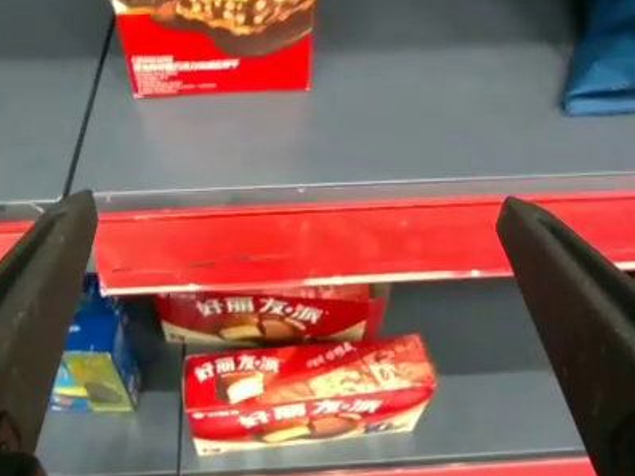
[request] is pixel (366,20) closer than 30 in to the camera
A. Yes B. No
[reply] A
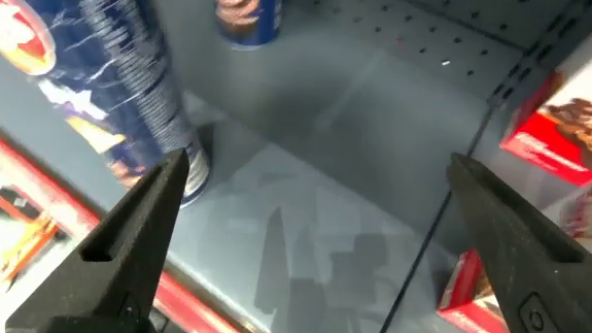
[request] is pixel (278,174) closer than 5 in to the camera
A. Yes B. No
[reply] B
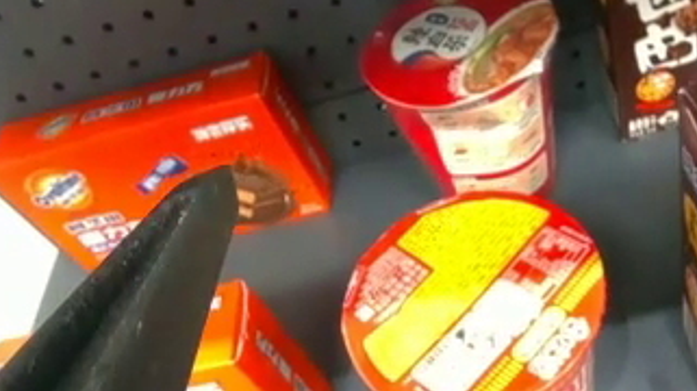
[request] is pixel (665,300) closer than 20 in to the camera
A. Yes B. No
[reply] A
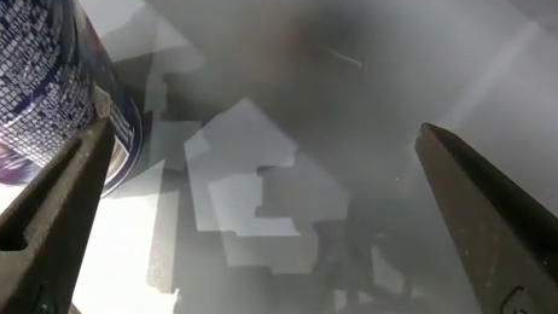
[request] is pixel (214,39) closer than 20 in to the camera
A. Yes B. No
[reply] A
